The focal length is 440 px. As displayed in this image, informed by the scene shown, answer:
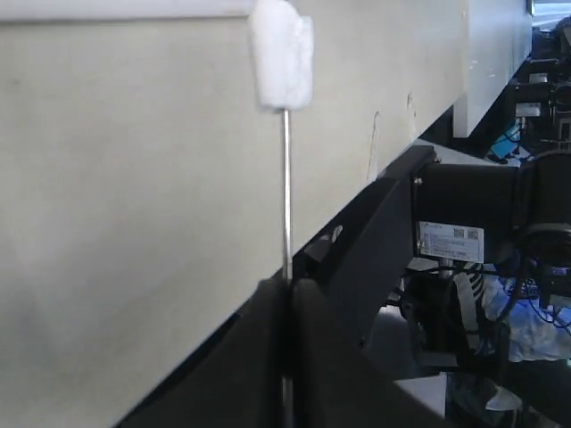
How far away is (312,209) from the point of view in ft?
1.006

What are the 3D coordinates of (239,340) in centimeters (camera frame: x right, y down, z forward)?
(-0.9, 2.8, 8.4)

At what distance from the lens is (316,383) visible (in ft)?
0.230

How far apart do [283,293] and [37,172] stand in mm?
94

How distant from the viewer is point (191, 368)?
212mm

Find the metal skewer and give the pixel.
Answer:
(285,178)

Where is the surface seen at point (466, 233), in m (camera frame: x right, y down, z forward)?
(0.174, 0.037, 0.422)

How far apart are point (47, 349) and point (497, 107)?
1.385 m

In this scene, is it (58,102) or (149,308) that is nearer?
(58,102)

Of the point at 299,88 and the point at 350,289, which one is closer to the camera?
the point at 299,88

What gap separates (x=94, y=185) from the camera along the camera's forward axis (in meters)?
0.162

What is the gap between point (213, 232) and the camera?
219 mm

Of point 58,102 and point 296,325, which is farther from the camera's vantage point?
point 58,102

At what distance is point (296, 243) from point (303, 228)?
0.013m

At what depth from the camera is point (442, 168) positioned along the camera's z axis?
438mm

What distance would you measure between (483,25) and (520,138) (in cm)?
67.4

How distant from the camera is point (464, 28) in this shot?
71.6 centimetres

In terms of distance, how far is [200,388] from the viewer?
2.66 inches
